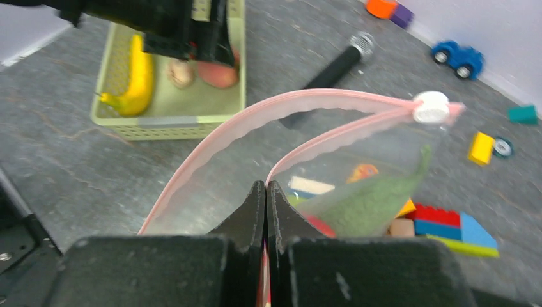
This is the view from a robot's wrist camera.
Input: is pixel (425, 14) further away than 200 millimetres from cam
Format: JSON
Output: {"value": true}
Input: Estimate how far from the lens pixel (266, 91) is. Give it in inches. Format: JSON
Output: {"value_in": 19.3}
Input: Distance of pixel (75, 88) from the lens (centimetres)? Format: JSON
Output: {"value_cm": 48.3}
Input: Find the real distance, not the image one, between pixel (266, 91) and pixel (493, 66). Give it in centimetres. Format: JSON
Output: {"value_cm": 42.7}
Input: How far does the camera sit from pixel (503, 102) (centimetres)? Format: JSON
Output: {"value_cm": 49.8}
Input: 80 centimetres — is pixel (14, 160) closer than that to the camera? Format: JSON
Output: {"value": true}
